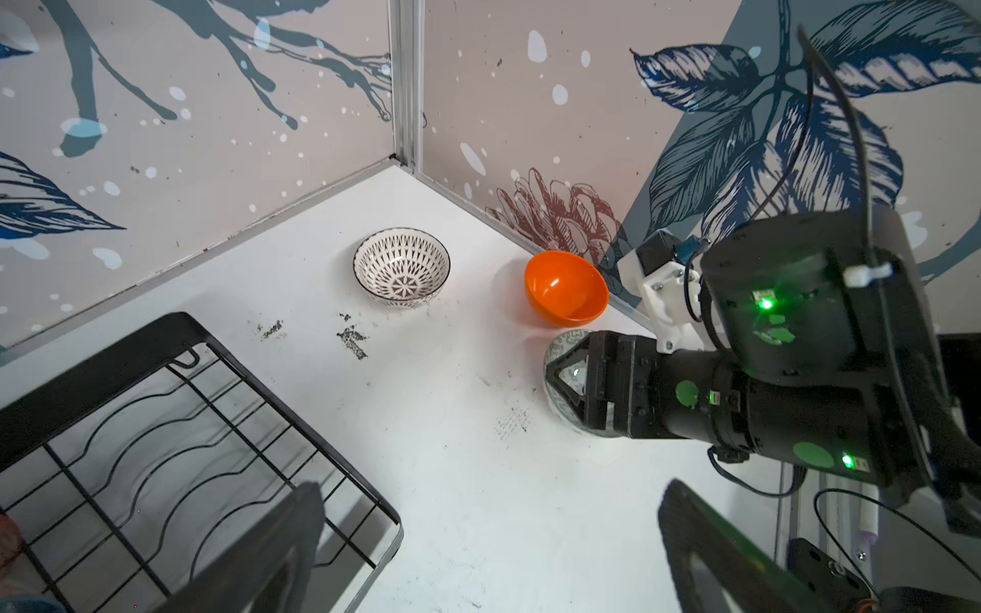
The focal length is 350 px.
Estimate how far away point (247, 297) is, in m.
0.421
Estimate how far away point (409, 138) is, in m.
0.659
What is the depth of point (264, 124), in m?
0.465
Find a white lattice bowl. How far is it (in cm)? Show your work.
Pixel: (400, 258)
Edges: (372, 235), (433, 296)
Apparent size = √((433 - 372)² + (296 - 235)²) = 86 px
Real size ≈ 10.7 cm
Distance from the camera = focal length · real size / apparent size = 350 · 10.7 / 86 = 43.5 cm
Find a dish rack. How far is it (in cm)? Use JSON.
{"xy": [155, 450], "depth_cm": 29.4}
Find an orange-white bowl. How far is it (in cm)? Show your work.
Pixel: (567, 290)
Edges: (533, 256), (595, 318)
Apparent size = √((595 - 533)² + (318 - 256)²) = 88 px
Real size ≈ 11.1 cm
Distance from the camera = focal length · real size / apparent size = 350 · 11.1 / 88 = 44.1 cm
